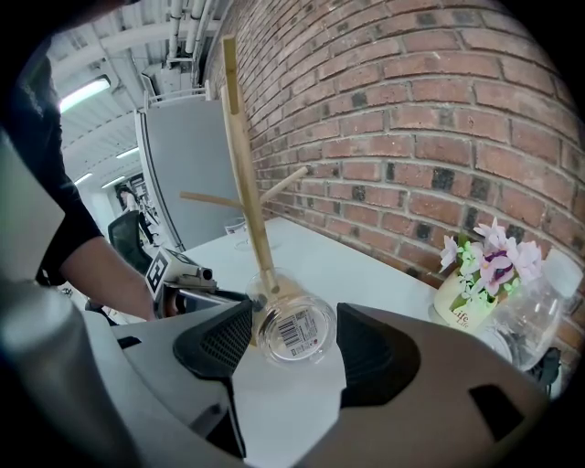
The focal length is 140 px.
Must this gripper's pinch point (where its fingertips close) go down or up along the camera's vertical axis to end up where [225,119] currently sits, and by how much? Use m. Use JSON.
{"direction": "up", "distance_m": 0.165}

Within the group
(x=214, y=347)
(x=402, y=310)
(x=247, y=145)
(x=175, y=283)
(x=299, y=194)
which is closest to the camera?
(x=214, y=347)

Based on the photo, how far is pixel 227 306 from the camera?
77 mm

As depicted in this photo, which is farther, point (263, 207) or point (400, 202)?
point (263, 207)

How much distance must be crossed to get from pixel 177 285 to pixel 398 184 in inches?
17.41

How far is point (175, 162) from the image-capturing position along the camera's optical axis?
0.58 meters

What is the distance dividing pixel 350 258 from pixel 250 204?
0.33m

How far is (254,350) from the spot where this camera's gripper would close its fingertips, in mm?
171

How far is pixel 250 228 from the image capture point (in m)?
0.15

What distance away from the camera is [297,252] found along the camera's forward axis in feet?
1.42

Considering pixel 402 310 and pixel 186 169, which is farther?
pixel 186 169

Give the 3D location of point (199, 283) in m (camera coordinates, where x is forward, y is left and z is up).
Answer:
(0.191, 0.150, -0.075)

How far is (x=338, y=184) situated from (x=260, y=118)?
537 millimetres

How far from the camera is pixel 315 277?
0.33 meters

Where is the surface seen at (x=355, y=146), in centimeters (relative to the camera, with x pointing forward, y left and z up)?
(29.3, -15.5, 22.6)

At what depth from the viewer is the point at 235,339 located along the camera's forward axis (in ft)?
0.23

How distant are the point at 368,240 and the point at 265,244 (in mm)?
325

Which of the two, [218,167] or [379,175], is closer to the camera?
[379,175]

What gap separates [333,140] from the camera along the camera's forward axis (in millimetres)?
331

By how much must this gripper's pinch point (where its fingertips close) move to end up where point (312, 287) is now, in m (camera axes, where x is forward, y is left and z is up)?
(0.201, -0.051, -0.064)

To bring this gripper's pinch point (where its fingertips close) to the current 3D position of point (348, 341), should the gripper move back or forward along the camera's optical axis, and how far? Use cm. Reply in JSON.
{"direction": "back", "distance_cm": 3.4}

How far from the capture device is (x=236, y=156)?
0.387 feet

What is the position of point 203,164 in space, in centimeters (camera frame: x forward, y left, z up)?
(68.0, 53.2, 43.3)

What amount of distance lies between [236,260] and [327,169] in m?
0.41

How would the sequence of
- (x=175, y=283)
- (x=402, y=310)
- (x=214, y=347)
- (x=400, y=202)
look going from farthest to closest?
(x=400, y=202), (x=402, y=310), (x=175, y=283), (x=214, y=347)

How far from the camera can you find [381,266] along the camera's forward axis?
0.33 meters

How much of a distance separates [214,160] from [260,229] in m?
0.84
